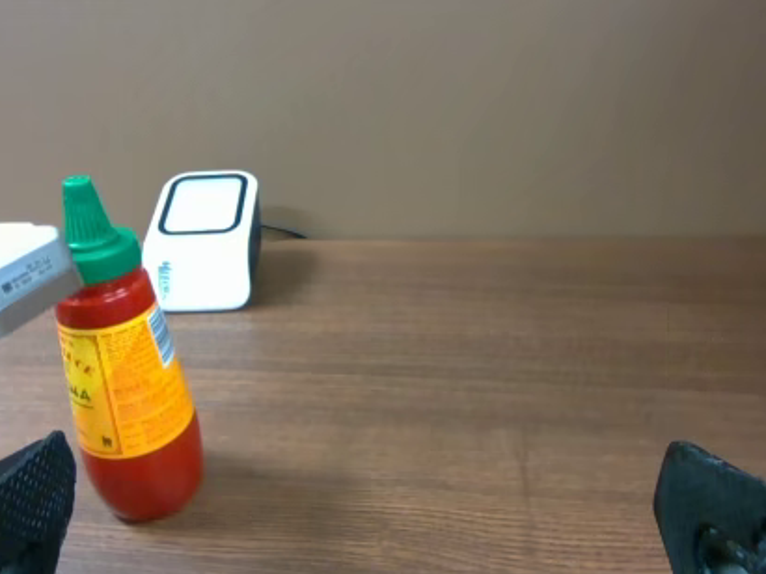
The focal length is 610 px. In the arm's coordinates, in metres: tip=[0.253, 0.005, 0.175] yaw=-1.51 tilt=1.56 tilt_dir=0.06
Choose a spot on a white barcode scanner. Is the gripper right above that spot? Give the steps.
White barcode scanner: pixel (204, 232)
Where the gripper would land: below the image
Gap right in the image ~ -0.145 m
Gap up in the image ~ 0.400 m
Image right, in the arm's axes = (cos(yaw), sin(yaw)) = (cos(-1.51), sin(-1.51)) = (0.061, -0.998)
Image up, in the arm's axes = (-sin(yaw), cos(yaw)) = (0.998, 0.061)
Move = gap right * image right + gap up * image up = -0.145 * (0.061, -0.998) + 0.400 * (0.998, 0.061) = (0.390, 0.169) m
New position = tip + move = (0.253, 0.005) + (0.390, 0.169) = (0.643, 0.174) m
Distance to move = sqrt(0.390**2 + 0.169**2) = 0.425 m
Lined up (within 0.02 m)? 0.425 >= 0.02, so no
